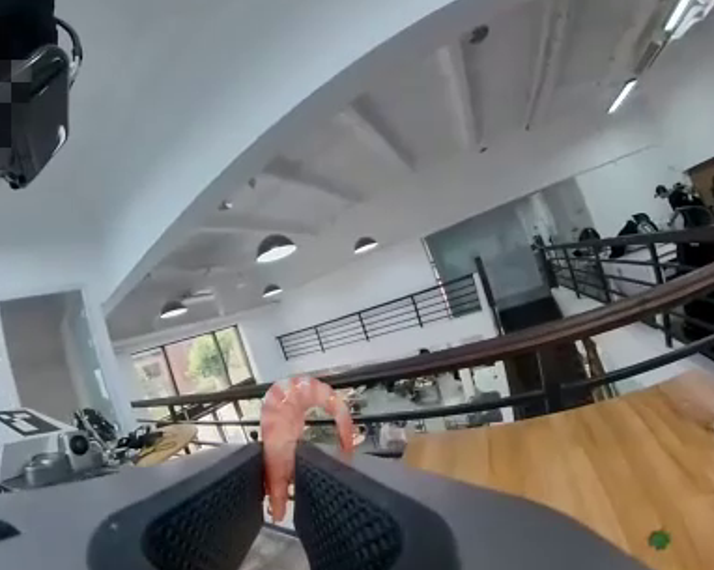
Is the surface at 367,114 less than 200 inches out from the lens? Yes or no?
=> yes
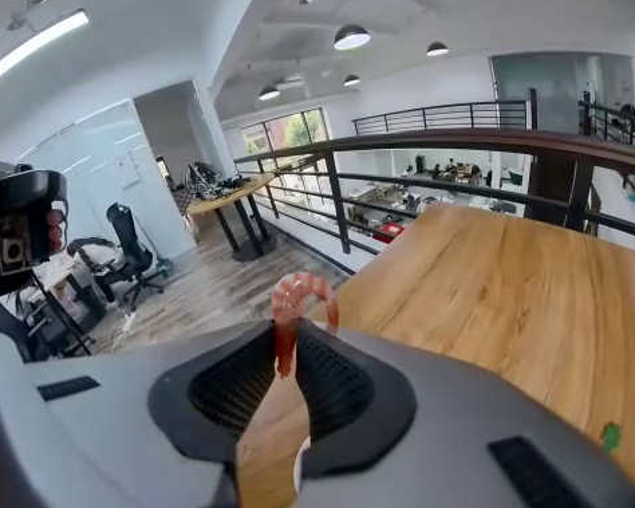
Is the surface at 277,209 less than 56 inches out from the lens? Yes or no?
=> no
